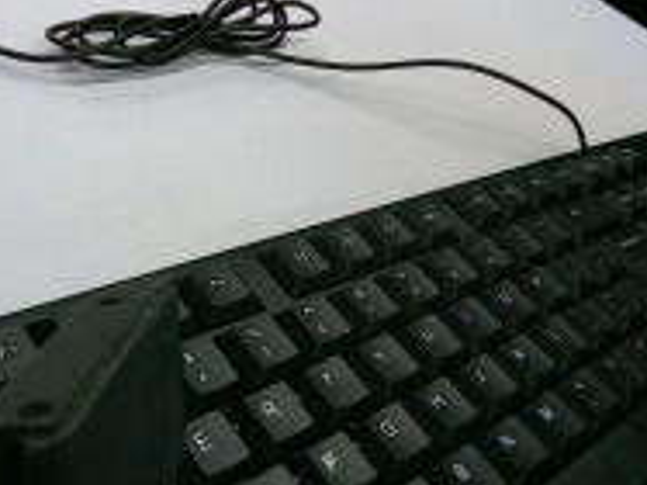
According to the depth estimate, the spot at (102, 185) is 26 cm from the camera.
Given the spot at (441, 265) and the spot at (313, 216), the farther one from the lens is the spot at (313, 216).
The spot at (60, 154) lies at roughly 27 cm from the camera.
